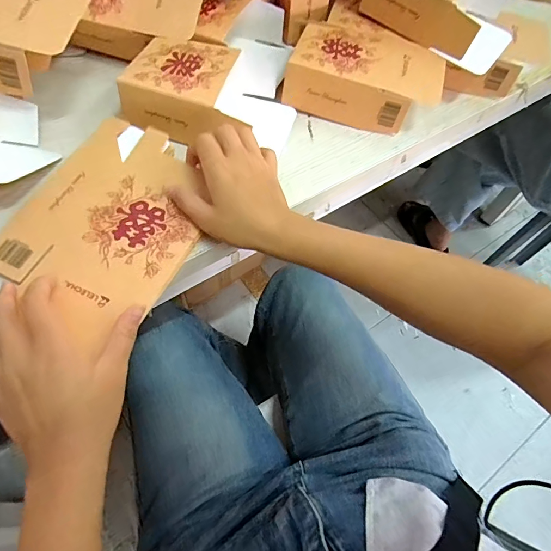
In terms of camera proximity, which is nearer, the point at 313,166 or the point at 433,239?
the point at 313,166

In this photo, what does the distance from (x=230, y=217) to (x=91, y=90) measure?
274mm

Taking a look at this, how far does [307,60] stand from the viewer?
42.5cm

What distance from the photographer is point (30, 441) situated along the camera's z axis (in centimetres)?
25.0

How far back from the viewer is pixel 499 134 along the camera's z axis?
84.6cm

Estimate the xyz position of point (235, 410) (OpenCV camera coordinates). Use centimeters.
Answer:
(-4.9, 16.5, 47.8)

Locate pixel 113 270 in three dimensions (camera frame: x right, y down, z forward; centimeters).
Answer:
(-13.3, -0.4, 32.2)

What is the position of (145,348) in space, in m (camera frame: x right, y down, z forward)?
(-0.171, 0.095, 0.513)

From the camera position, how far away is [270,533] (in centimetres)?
34.0

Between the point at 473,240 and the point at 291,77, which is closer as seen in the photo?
the point at 291,77

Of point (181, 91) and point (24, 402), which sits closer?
point (24, 402)

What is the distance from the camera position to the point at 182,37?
0.437m

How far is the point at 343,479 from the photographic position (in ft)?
1.281

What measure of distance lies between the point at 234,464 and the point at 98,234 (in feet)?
0.918

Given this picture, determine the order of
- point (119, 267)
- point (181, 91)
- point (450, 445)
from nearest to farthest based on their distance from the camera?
point (119, 267), point (181, 91), point (450, 445)

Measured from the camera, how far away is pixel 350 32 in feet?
1.519

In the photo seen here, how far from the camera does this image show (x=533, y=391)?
0.265 m

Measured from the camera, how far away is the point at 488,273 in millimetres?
270

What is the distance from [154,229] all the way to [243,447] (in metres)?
0.266

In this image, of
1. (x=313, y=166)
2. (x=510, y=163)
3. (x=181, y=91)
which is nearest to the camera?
(x=181, y=91)

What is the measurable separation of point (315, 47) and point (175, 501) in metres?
0.509

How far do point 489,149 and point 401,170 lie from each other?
512 mm

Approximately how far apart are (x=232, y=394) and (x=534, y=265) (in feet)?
3.984
